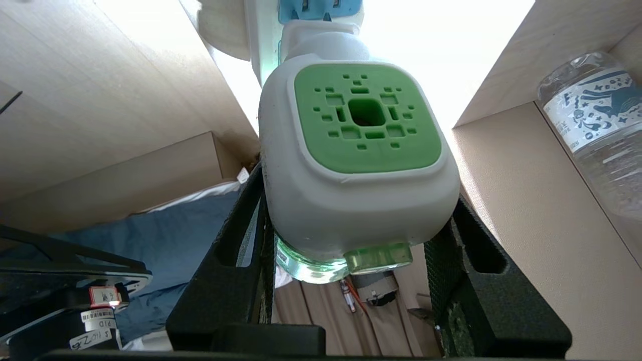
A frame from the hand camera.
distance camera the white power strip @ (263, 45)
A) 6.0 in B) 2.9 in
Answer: A
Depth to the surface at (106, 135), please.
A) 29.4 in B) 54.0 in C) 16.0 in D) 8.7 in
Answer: B
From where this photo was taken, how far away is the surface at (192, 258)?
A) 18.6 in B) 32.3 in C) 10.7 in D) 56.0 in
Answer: D
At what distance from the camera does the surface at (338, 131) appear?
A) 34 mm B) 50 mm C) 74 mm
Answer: C
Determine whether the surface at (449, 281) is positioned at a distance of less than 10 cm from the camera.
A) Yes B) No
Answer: A
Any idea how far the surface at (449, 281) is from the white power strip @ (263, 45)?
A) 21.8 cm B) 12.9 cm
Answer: B
